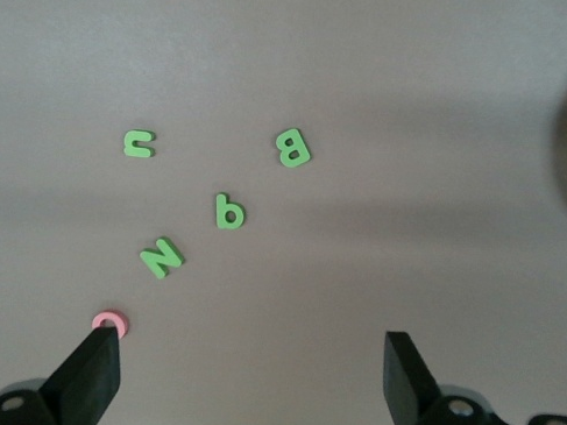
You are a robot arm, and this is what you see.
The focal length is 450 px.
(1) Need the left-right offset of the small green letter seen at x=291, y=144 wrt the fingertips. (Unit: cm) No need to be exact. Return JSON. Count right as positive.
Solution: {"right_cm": 2}
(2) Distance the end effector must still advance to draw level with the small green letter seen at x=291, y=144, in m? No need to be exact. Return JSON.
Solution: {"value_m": 0.24}
